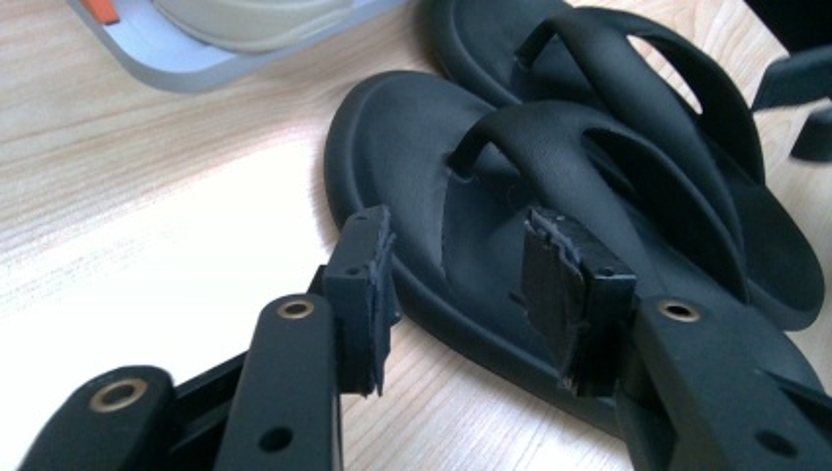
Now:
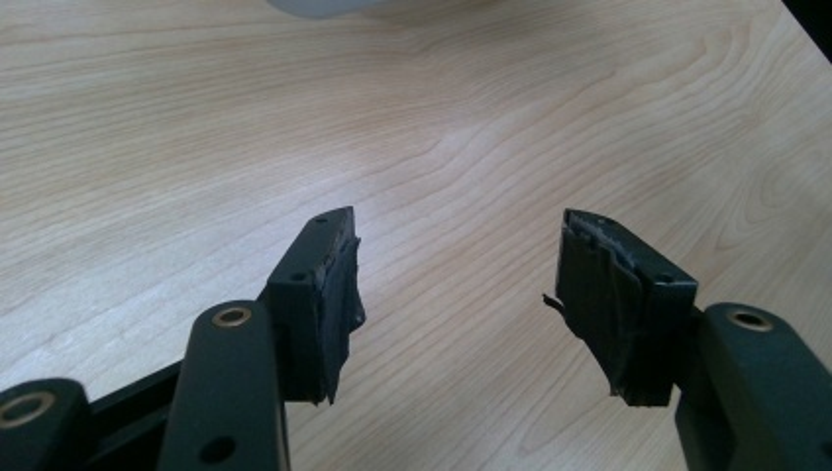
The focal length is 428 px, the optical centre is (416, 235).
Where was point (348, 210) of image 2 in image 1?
on the gripper
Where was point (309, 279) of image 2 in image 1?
on the gripper
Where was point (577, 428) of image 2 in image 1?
out of view
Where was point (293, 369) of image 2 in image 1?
on the gripper
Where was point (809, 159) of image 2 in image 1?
[763, 153]
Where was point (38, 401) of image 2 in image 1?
on the gripper
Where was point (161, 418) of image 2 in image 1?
on the gripper
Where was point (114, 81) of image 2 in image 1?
out of view
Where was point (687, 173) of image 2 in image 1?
hidden
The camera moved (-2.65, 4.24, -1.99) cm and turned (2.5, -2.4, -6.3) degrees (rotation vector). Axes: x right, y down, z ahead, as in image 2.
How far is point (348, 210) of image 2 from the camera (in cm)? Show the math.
In image 1: it moves with the camera, so can't triangulate
Depth ~ 10.4 cm
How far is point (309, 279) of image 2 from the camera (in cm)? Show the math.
In image 1: it moves with the camera, so can't triangulate
Depth ~ 7.2 cm
